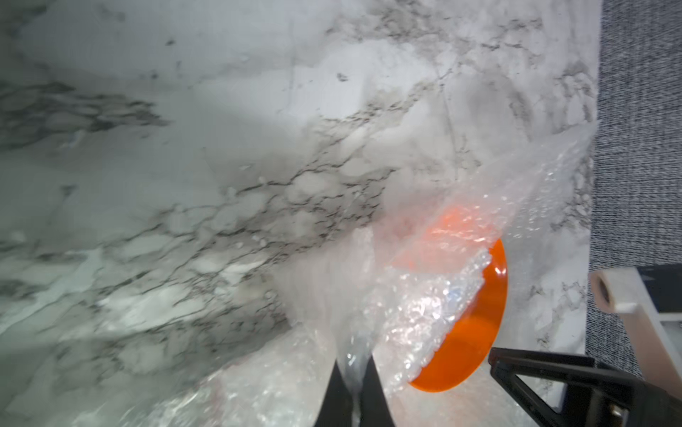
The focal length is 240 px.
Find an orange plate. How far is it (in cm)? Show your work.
Location: (460, 354)
Opposite edges: (435, 392), (506, 271)
Size in pixels = √((506 - 435)² + (392 - 271)²) = 140 px
Actual size ≈ 12.0 cm
Depth = focal length × actual size / size in pixels = 240 × 12.0 / 140 = 20.6 cm
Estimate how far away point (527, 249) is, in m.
0.291
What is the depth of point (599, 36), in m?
0.351
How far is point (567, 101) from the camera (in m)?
0.318
